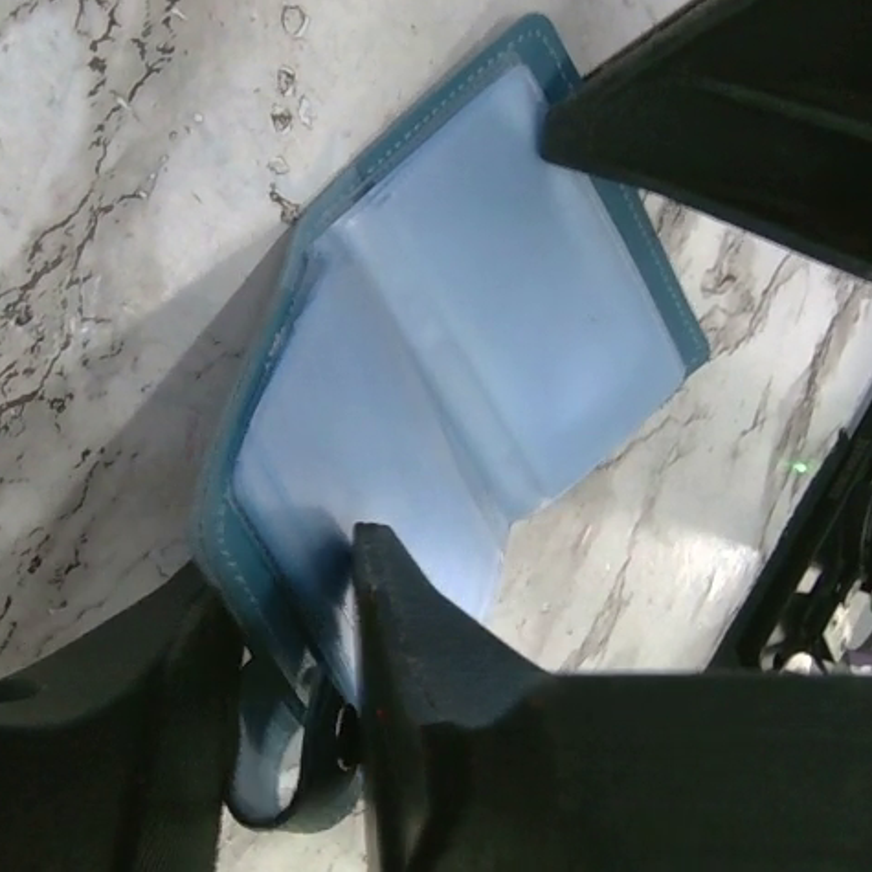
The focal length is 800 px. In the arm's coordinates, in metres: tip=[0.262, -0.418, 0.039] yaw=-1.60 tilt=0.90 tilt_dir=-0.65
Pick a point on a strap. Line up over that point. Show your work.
Strap: at (276, 716)
Where the gripper would land: (300, 540)
Error right in the image ~ -0.014 m
Error up in the image ~ -0.024 m
Image right, in the arm's axes = (cos(yaw), sin(yaw)) = (cos(-1.60), sin(-1.60)) = (-0.029, -1.000)
Image up, in the arm's axes = (-sin(yaw), cos(yaw)) = (1.000, -0.029)
Move = error right * image right + error up * image up = -0.014 * (-0.029, -1.000) + (-0.024) * (1.000, -0.029) = (-0.024, 0.015) m
Goal = tip + move = (0.262, -0.418) + (-0.024, 0.015) = (0.238, -0.403) m
Length of the move = sqrt((-0.024)**2 + 0.015**2) = 0.028 m
Lined up before moving (within 0.02 m)? 0.028 >= 0.02, so no
